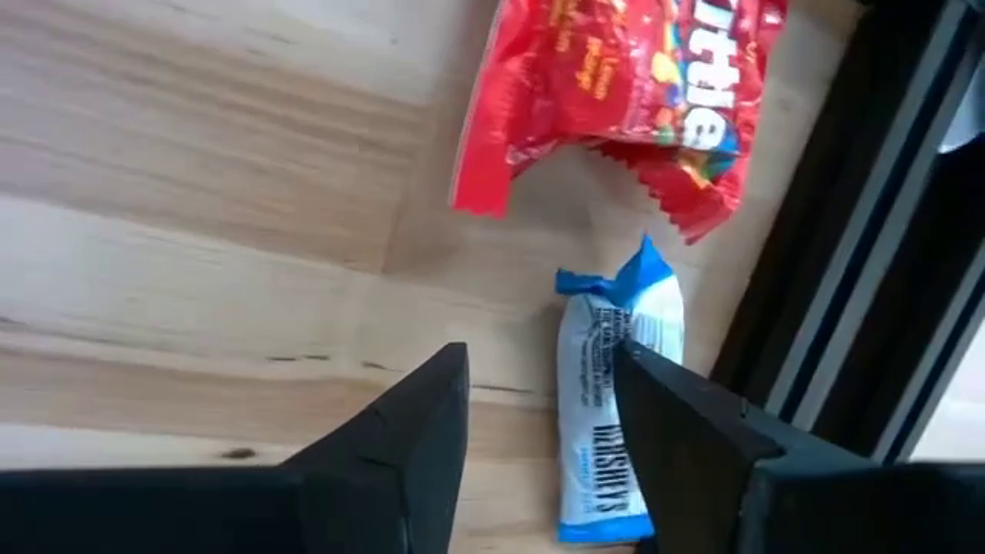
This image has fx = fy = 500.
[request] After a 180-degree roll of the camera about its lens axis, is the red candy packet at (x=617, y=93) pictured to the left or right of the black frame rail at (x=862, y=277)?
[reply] right
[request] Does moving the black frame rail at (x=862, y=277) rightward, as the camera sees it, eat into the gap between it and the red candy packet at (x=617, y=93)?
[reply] no
